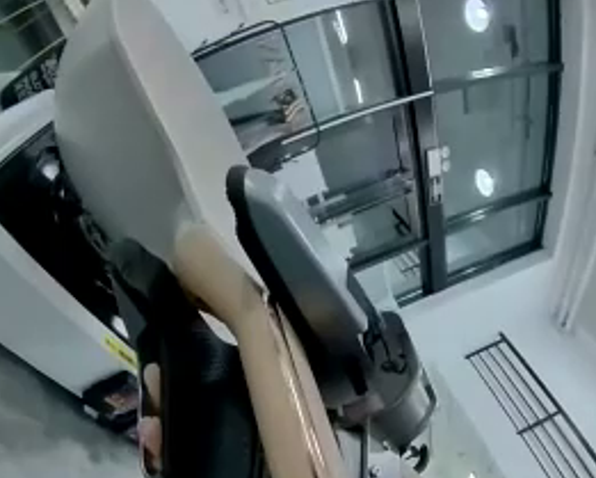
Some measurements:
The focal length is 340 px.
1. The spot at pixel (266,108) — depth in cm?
273cm
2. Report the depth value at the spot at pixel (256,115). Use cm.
274cm
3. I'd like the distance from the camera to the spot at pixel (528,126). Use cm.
366cm
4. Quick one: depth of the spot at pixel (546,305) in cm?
466cm
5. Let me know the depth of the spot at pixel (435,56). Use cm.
309cm
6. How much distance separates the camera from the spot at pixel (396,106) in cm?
321cm
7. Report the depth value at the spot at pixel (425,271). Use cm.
425cm
